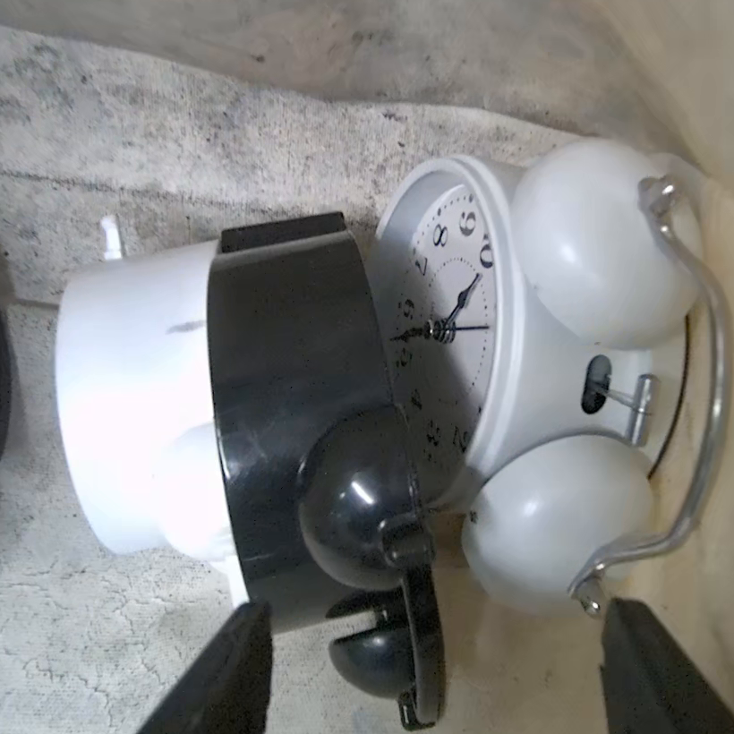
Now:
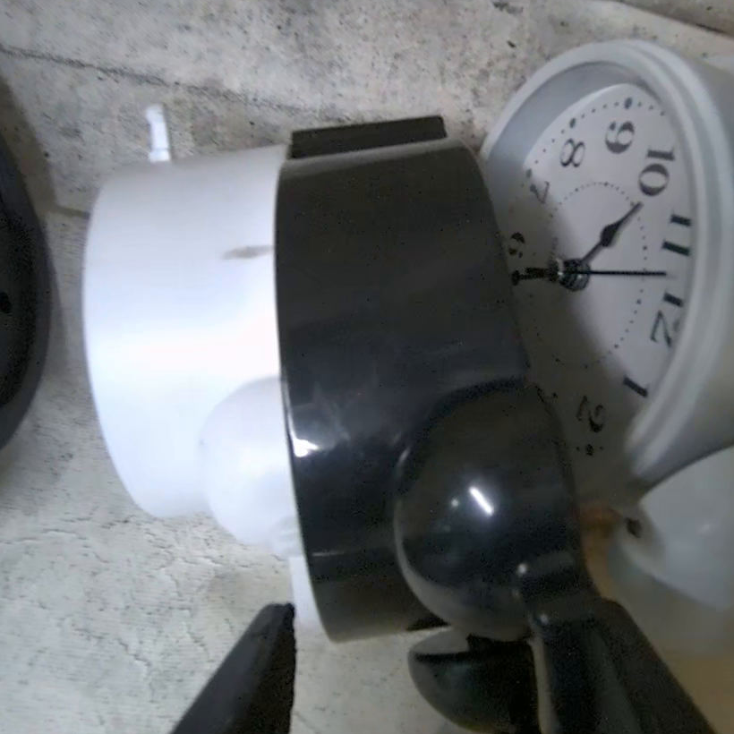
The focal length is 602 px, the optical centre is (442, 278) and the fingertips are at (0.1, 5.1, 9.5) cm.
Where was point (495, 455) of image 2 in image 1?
[366, 454]
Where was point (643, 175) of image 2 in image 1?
[481, 253]
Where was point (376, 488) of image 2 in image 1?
[286, 493]
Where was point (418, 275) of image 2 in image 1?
[319, 332]
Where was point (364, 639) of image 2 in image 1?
[294, 633]
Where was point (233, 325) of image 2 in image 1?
[174, 383]
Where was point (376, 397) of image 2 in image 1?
[284, 425]
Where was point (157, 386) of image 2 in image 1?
[120, 435]
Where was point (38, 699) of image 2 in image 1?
out of view
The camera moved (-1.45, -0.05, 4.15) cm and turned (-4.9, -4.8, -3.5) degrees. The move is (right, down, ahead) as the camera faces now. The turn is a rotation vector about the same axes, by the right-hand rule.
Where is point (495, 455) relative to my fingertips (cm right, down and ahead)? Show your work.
Same point in image 1: (366, 454)
Lens distortion: small
Without the rotation = (366, 454) rotated by (4.9, 4.8, 3.5) degrees = (409, 395)
Shift in x = 409 − 495 = -86 px
Pixels from centre = 409 − 442 = -33 px
Depth = (focal length × move right − pixels from centre × move ahead) ÷ shift = (602 × (-1.45) − (-33) × 4.15) ÷ (-86) = (-872.9 − (-136.95)) ÷ (-86) = -735.95 ÷ (-86) = 8.6 cm
Right of the camera ≈ 0.8 cm
Down from the camera ≈ 2.3 cm
From the fingertips = (right, down, depth) − fingertips = (0.8, 2.3, 8.6) − (0.1, 5.1, 9.5) = (0.7, -2.8, -0.9) cm
Between the fingers? no
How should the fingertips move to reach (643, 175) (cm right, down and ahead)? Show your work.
Same point in image 1: (481, 253)
Lens distortion: small
Without the rotation = (481, 253) rotated by (4.9, 4.8, 3.5) degrees = (536, 205)
Shift in x = 536 − 643 = -107 px
Pixels from centre = 536 − 442 = 94 px
Depth = (focal length × move right − pixels from centre × move ahead) ÷ shift = (602 × (-1.45) − 94 × 4.15) ÷ (-107) = (-872.9 − 390.1) ÷ (-107) = -1263 ÷ (-107) = 11.8 cm
Right of the camera = (x − centre x) × depth ÷ focal length = (643 − 442) × 11.8 ÷ 602 = 3.9 cm
Down from the camera = (y − centre y) × depth ÷ focal length = (175 − 278) × 11.8 ÷ 602 = -2.0 cm
From the fingertips = (right, down, depth) − fingertips = (3.9, -2.0, 11.8) − (0.1, 5.1, 9.5) = (3.8, -7.1, 2.3) cm
Between the fingers? no
